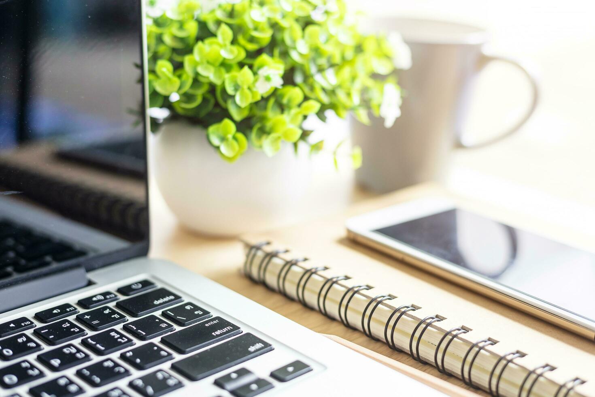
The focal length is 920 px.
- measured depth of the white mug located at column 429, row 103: 51.3 centimetres.
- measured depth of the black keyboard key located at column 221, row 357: 32.6 centimetres.
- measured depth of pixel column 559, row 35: 58.7 centimetres.
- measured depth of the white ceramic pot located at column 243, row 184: 44.9 centimetres.
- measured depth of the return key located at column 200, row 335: 33.9 centimetres.
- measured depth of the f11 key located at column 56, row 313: 34.8 centimetres.
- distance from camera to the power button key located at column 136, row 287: 37.1 centimetres.
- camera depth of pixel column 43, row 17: 35.3 centimetres.
